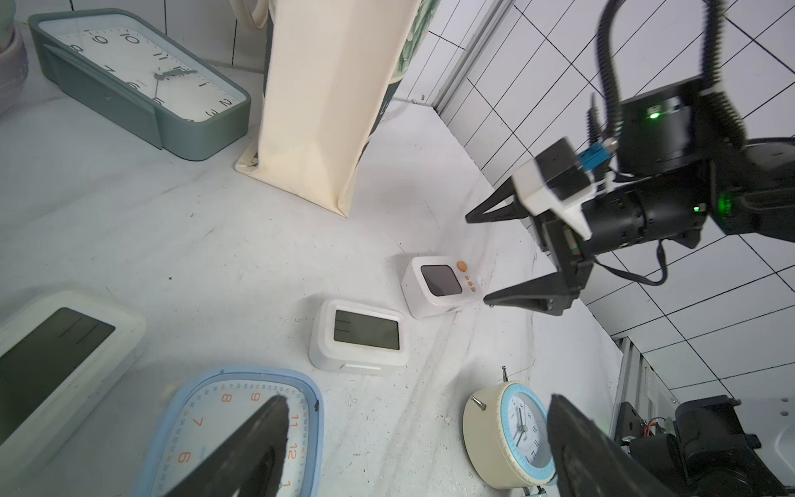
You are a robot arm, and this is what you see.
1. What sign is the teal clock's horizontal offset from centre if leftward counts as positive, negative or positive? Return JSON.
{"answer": "positive"}
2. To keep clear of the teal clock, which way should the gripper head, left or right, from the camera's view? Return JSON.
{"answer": "right"}
